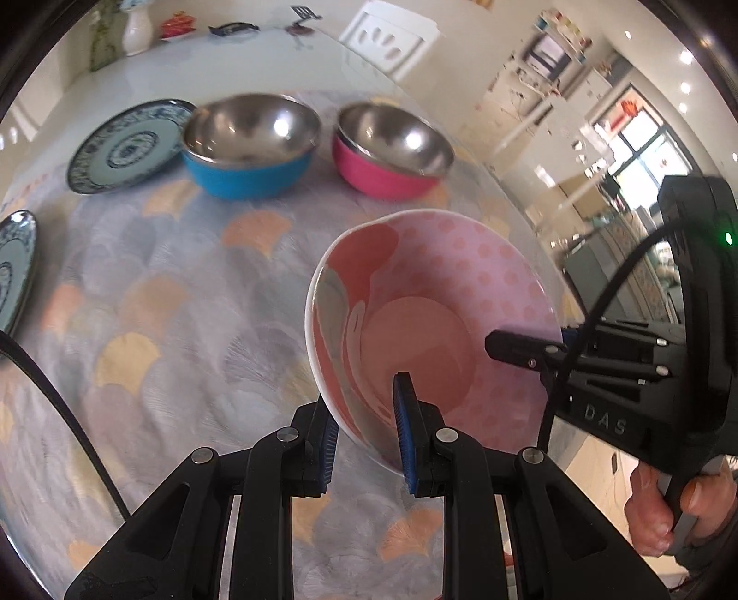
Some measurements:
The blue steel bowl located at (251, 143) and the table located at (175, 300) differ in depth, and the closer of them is the table.
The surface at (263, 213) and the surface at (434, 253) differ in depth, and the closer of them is the surface at (434, 253).
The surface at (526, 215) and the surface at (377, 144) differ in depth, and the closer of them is the surface at (377, 144).
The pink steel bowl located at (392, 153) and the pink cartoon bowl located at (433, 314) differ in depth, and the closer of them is the pink cartoon bowl.
